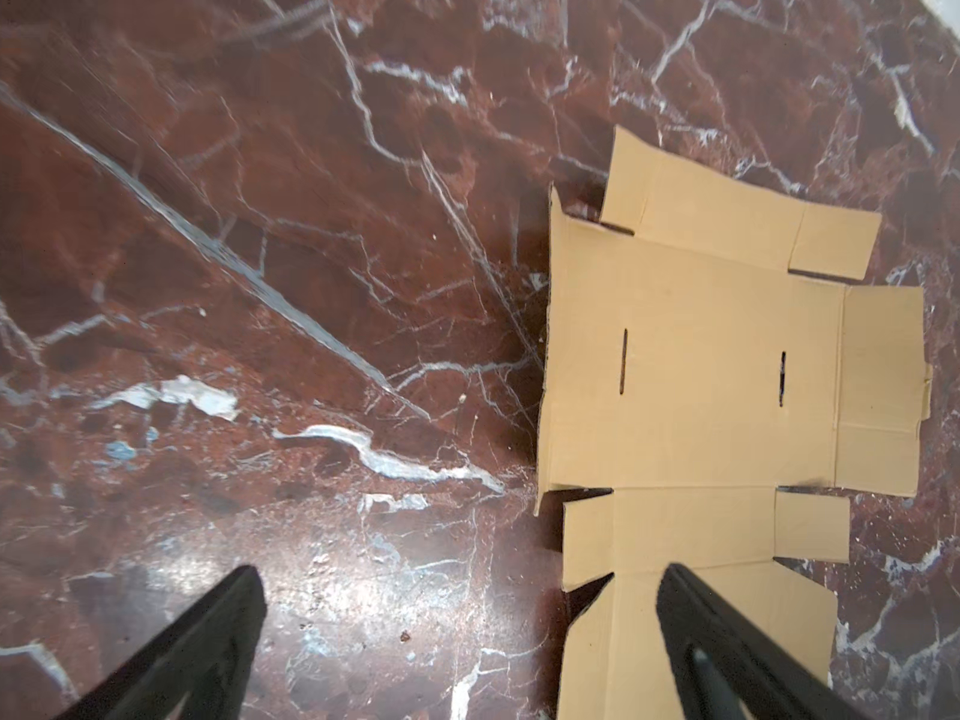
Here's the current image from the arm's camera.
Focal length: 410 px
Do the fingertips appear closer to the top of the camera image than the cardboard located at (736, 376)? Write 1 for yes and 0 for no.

0.

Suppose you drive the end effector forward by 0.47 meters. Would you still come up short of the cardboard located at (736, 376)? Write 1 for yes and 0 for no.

0

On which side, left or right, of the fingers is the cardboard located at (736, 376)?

I'm going with right.

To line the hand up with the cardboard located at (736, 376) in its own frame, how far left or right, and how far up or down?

Go 0.203 meters to the right and 0.055 meters down.

